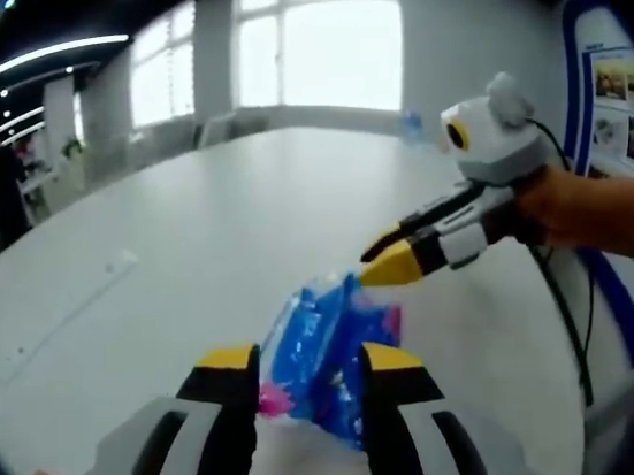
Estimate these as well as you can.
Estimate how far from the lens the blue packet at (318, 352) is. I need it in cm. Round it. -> 14
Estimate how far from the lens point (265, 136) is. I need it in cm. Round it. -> 130
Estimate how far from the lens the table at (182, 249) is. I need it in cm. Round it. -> 30
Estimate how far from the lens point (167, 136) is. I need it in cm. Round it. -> 190
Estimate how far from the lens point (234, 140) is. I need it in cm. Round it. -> 119
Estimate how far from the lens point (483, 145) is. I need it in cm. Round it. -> 13
